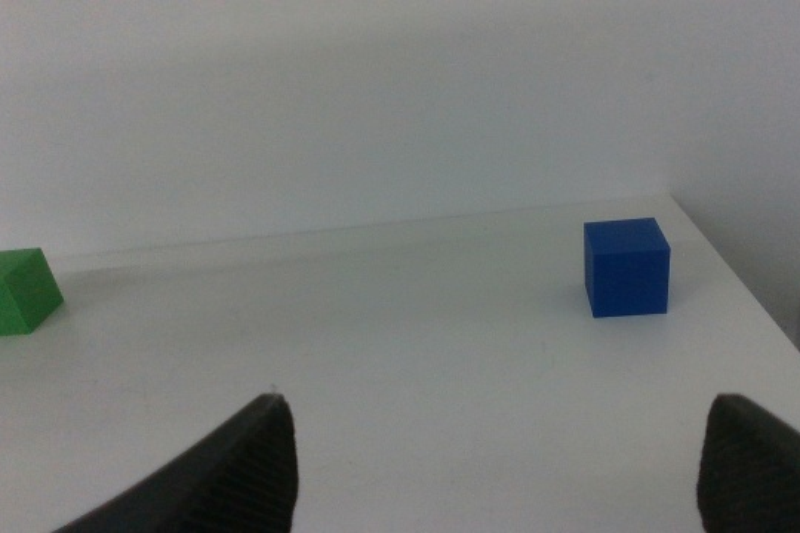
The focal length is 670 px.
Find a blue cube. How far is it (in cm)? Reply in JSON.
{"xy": [625, 267], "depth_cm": 44.3}
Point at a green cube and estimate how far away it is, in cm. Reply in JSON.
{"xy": [21, 289], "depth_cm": 52.5}
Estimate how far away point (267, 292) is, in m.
0.551
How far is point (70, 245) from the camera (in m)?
0.648
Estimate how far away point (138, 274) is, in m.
0.607
